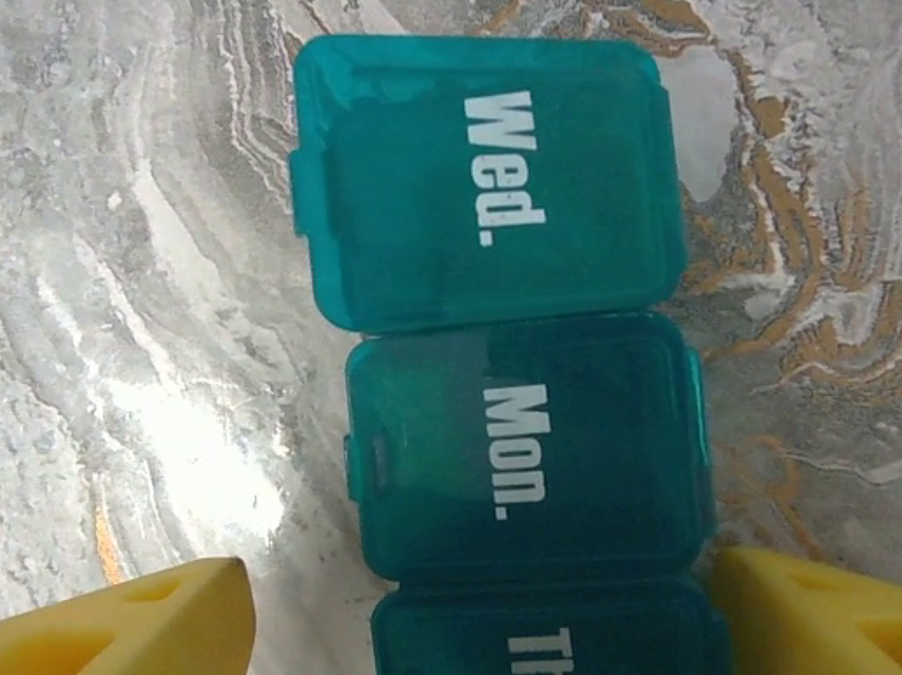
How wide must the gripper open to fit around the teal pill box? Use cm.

Approx. 4.2 cm.

